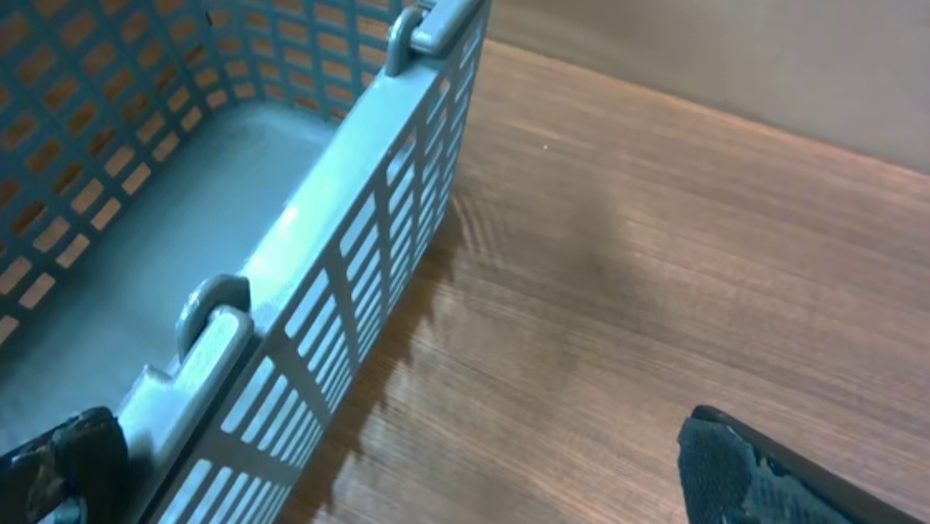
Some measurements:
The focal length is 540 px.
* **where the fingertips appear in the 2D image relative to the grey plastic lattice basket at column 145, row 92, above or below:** Below
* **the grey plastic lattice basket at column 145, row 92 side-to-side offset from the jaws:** Left: 0.199 m
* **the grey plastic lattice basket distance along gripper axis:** 0.347 m
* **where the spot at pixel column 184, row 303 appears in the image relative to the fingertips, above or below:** Above
